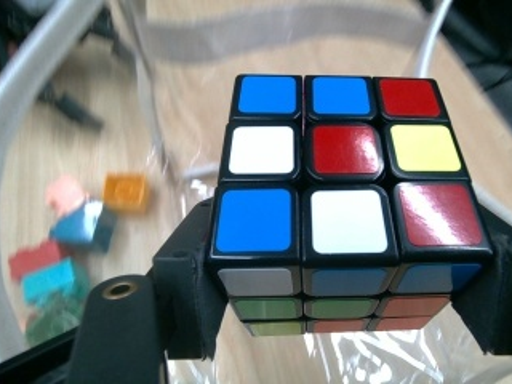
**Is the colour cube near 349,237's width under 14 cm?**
Yes.

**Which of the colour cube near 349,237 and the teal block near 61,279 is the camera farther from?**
The teal block.

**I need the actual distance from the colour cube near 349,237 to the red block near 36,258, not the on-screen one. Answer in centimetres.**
Around 27.1 cm.

